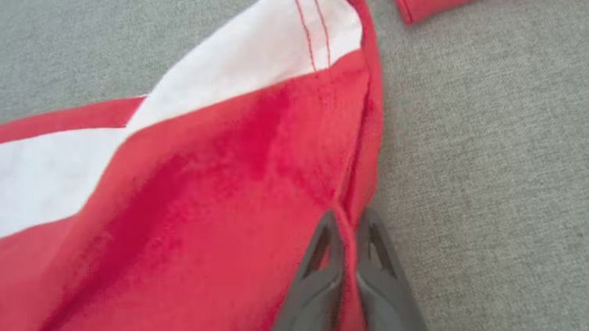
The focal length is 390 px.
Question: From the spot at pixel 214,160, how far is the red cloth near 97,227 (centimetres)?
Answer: 4.3

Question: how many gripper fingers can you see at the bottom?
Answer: two fingers

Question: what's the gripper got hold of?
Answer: a fold of red and white fabric

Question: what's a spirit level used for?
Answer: it's used to check whether a surface is perfectly horizontal or vertical.

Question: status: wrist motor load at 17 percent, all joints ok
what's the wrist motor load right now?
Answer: the wrist motor load is at 17 percent.

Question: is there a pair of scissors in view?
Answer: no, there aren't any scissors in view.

